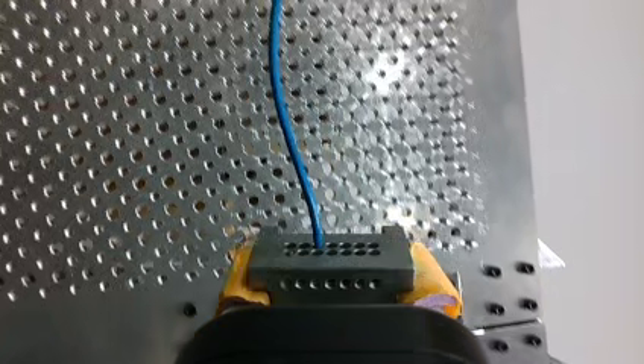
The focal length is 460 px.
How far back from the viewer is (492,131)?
37.8 centimetres

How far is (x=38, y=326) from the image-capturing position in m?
0.322

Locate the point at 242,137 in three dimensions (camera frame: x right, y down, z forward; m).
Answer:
(-0.062, -0.044, 0.345)

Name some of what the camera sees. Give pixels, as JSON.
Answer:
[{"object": "connector", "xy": [330, 263]}]

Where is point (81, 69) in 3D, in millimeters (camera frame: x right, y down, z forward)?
(-172, -89, 326)

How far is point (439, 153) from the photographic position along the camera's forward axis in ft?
1.216

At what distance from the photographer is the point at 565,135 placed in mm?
404

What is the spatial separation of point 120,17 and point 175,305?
212 millimetres

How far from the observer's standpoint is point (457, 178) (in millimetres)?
373

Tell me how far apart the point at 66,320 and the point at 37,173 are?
10.6 centimetres

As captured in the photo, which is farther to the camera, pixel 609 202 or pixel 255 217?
pixel 609 202

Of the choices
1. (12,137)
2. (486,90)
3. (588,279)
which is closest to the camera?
(12,137)

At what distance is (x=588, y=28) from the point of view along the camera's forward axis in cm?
40.3

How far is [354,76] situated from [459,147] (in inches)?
4.07

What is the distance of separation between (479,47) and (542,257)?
0.189 meters

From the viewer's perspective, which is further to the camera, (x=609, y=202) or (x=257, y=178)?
(x=609, y=202)

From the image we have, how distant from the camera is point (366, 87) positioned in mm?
363

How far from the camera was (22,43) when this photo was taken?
1.049 ft
